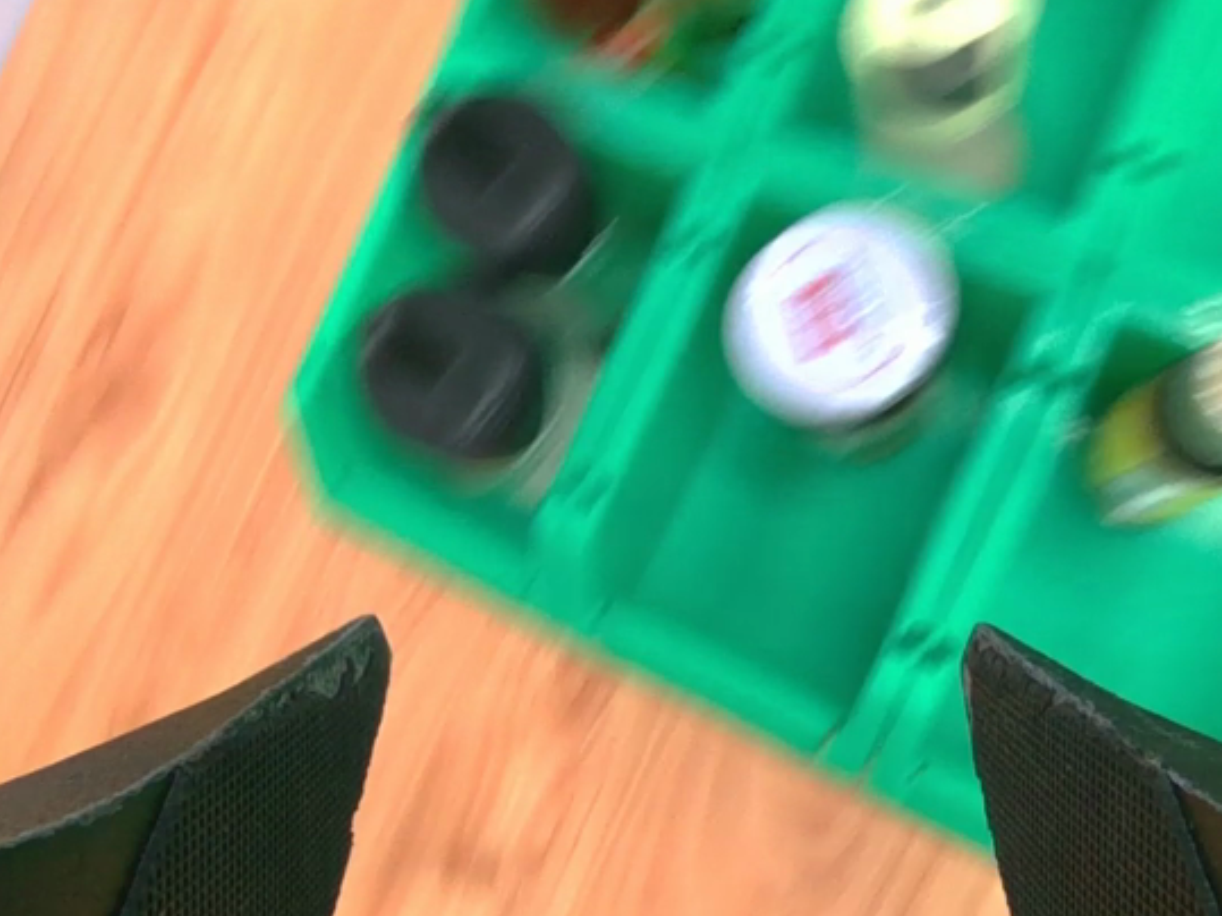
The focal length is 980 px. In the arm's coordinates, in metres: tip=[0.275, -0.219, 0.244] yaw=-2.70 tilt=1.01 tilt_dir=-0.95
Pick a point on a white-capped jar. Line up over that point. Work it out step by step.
White-capped jar: pixel (842, 311)
Spot straight below the gripper: (844, 631)
Offset right in the picture ≈ 0.010 m
Offset up in the picture ≈ 0.094 m
Picture right, in the arm's axes = (cos(yaw), sin(yaw)) = (cos(-2.70), sin(-2.70)) = (-0.904, -0.427)
Picture up, in the arm's axes = (-sin(yaw), cos(yaw)) = (0.427, -0.904)
Move = offset right × picture right + offset up × picture up = 0.010 × (-0.904, -0.427) + 0.094 × (0.427, -0.904) = (0.031, -0.089) m
Target = tip + move = (0.275, -0.219) + (0.031, -0.089) = (0.306, -0.308) m
Length of the move = √(0.031² + (-0.089)²) = 0.094 m
Lined up to begin with (within 0.02 m)? 0.094 ≥ 0.02, so no
